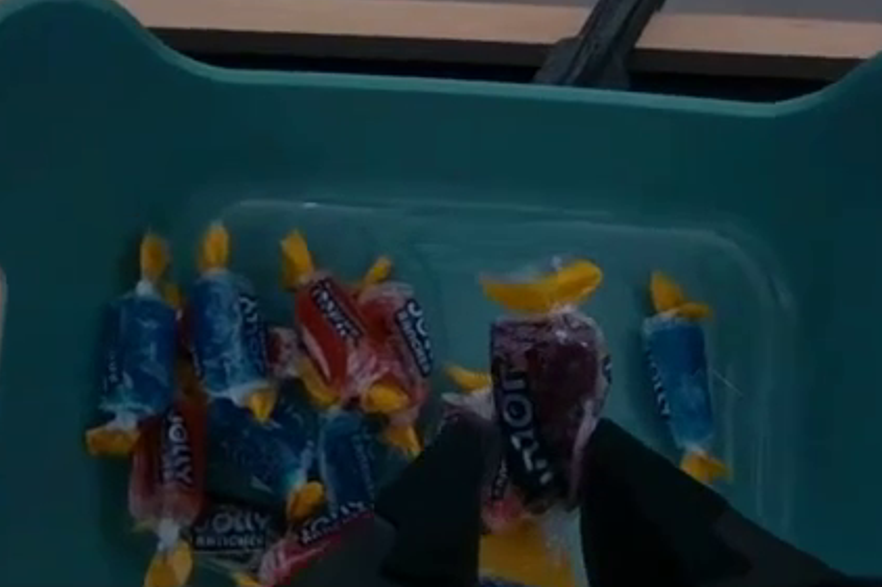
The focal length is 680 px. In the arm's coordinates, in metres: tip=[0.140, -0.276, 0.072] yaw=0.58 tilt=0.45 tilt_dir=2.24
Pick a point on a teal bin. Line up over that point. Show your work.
Teal bin: pixel (870, 212)
Where the gripper would land: (512, 444)
Offset right in the picture ≈ 0.082 m
Offset up in the picture ≈ 0.048 m
Picture right, in the arm's axes = (cos(yaw), sin(yaw)) = (cos(0.58), sin(0.58)) = (0.836, 0.548)
Picture up, in the arm's axes = (-sin(yaw), cos(yaw)) = (-0.548, 0.836)
Move = offset right × picture right + offset up × picture up = 0.082 × (0.836, 0.548) + 0.048 × (-0.548, 0.836) = (0.042, 0.085) m
Target = tip + move = (0.140, -0.276) + (0.042, 0.085) = (0.182, -0.191) m
Length of the move = √(0.042² + 0.085²) = 0.095 m
Lined up already (within 0.02 m)? 0.095 ≥ 0.02, so no
